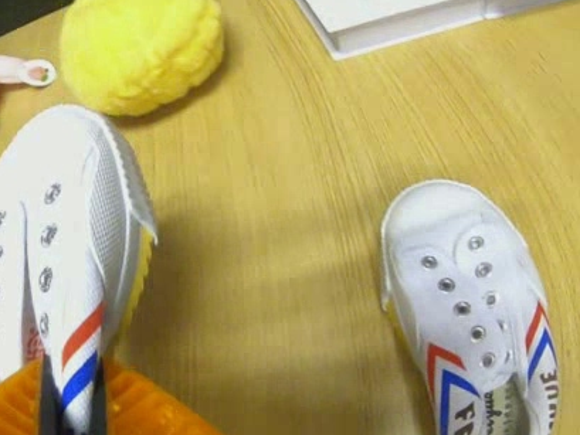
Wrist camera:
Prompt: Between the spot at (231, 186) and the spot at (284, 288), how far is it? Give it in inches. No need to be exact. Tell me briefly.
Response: About 4 inches.

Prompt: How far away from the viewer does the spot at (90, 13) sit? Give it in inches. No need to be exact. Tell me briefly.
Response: The spot at (90, 13) sits about 14 inches away.

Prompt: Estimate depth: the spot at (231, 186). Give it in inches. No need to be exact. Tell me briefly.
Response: The camera is 14 inches from the spot at (231, 186).

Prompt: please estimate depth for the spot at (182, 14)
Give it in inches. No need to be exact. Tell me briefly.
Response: 13 inches.

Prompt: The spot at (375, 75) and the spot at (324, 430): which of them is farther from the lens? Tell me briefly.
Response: That's the spot at (375, 75).

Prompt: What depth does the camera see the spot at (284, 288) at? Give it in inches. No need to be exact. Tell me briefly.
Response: 12 inches.

